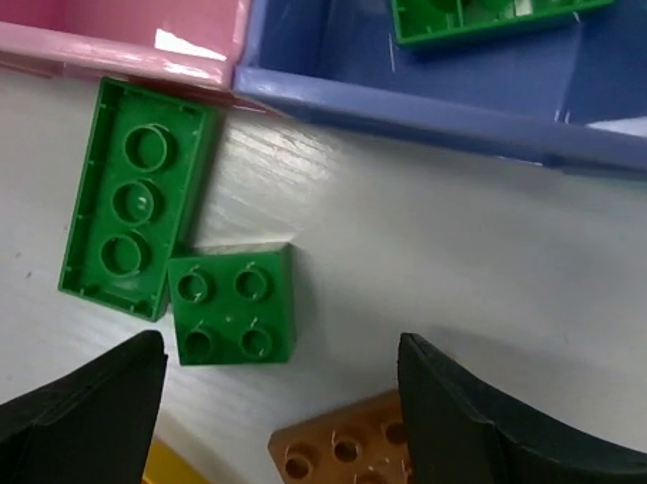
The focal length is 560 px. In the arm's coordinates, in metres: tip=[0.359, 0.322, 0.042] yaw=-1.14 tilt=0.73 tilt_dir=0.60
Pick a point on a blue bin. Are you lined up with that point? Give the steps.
Blue bin: pixel (624, 91)
Where the gripper would land if lowered vertically: (281, 340)
Error right in the picture ≈ 0.076 m
Error up in the picture ≈ 0.062 m
Picture right, in the arm's axes = (cos(yaw), sin(yaw)) = (cos(-1.14), sin(-1.14)) = (0.418, -0.909)
Picture up, in the arm's axes = (-sin(yaw), cos(yaw)) = (0.909, 0.418)
Move = error right × picture right + error up × picture up = 0.076 × (0.418, -0.909) + 0.062 × (0.909, 0.418) = (0.088, -0.043) m
Goal = tip + move = (0.359, 0.322) + (0.088, -0.043) = (0.447, 0.279) m
Distance to move = √(0.088² + (-0.043)²) = 0.098 m
Lined up (within 0.02 m)? 0.098 ≥ 0.02, so no
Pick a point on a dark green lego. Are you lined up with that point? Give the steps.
Dark green lego: pixel (153, 141)
Where the gripper would land if lowered vertically: (281, 340)
Error right in the picture ≈ -0.038 m
Error up in the picture ≈ 0.055 m
Picture right, in the arm's axes = (cos(yaw), sin(yaw)) = (cos(-1.14), sin(-1.14)) = (0.418, -0.909)
Picture up, in the arm's axes = (-sin(yaw), cos(yaw)) = (0.909, 0.418)
Move = error right × picture right + error up × picture up = -0.038 × (0.418, -0.909) + 0.055 × (0.909, 0.418) = (0.034, 0.058) m
Goal = tip + move = (0.359, 0.322) + (0.034, 0.058) = (0.393, 0.380) m
Distance to move = √(0.034² + 0.058²) = 0.067 m
Lined up (within 0.02 m)? 0.067 ≥ 0.02, so no
